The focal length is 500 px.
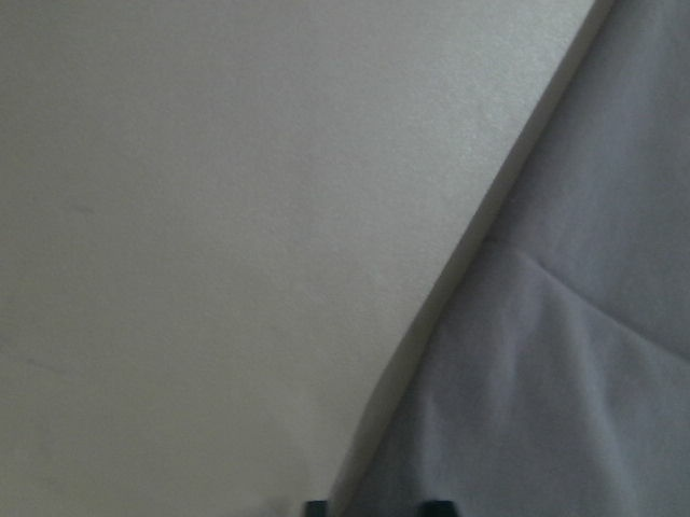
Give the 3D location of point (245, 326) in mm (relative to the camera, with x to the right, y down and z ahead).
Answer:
(-31, 20, 155)

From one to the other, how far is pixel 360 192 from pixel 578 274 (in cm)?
9.5

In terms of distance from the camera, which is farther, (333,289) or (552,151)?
(552,151)

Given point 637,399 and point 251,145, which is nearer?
point 251,145

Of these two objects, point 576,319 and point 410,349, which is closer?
point 410,349

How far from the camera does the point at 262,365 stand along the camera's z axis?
0.516ft

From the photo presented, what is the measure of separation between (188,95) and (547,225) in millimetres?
135

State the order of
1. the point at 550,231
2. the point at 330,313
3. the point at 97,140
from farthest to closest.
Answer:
the point at 550,231 > the point at 330,313 > the point at 97,140

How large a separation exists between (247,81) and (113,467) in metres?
0.120

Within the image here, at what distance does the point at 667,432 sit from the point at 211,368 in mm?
195

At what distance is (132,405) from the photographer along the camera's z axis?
0.475 feet

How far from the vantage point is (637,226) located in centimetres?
20.7

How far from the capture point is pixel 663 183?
0.691 ft

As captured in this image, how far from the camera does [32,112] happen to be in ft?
0.439

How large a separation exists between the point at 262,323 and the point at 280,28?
92 millimetres

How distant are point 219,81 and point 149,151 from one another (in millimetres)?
30

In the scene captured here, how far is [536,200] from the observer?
0.621 feet

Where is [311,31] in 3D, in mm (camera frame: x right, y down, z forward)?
(-11, -73, 158)

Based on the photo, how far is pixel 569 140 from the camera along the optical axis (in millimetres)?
194

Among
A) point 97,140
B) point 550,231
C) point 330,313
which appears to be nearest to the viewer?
point 97,140

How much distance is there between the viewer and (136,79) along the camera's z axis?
0.465 feet

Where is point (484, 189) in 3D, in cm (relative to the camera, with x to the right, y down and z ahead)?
(5.0, -2.6, 18.2)

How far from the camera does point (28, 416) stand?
0.447 feet
